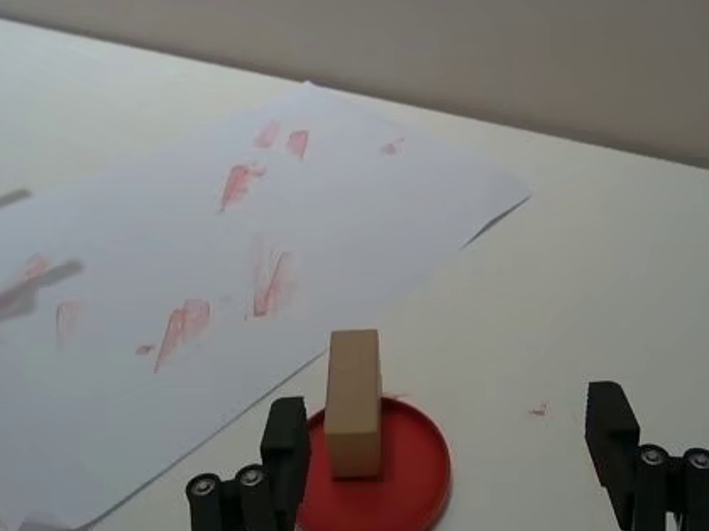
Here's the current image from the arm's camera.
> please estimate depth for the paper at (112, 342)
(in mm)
308mm
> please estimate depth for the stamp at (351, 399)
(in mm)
238mm
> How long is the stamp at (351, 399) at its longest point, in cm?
5.4cm
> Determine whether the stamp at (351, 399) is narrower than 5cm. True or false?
true
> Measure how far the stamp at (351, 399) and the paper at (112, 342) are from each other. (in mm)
139mm
